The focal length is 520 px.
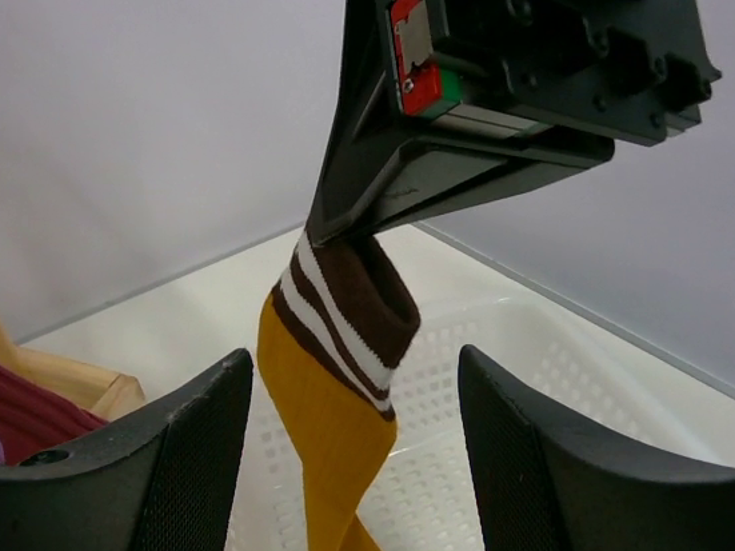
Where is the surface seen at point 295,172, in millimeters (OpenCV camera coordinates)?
(-91, -130, 666)

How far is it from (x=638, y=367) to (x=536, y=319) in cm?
17.0

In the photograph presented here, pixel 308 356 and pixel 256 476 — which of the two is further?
pixel 256 476

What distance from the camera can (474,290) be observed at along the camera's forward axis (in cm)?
55.2

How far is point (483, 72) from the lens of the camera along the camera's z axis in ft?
0.276

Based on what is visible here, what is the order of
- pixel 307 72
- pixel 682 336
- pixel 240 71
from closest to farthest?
pixel 682 336
pixel 240 71
pixel 307 72

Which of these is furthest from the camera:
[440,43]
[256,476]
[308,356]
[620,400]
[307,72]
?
[307,72]

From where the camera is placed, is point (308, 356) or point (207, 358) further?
point (207, 358)

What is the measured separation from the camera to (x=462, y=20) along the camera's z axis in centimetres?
7.8

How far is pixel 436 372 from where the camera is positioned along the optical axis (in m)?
0.373

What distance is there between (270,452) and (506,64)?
1.049 ft

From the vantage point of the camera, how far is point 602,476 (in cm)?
6.3

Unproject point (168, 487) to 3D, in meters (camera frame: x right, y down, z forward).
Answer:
(-0.032, 0.035, 0.083)

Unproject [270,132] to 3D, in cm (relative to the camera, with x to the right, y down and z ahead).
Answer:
(-11.5, -16.8, 61.8)

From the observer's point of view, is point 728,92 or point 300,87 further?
point 300,87

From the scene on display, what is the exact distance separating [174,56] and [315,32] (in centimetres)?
16.9

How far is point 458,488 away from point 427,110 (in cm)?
33.1

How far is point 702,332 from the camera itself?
0.494 metres

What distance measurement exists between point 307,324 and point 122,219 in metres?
0.444

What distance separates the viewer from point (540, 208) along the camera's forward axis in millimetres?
586

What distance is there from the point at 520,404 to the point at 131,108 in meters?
0.518

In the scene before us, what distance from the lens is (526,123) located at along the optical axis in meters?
0.092

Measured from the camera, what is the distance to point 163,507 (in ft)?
0.267
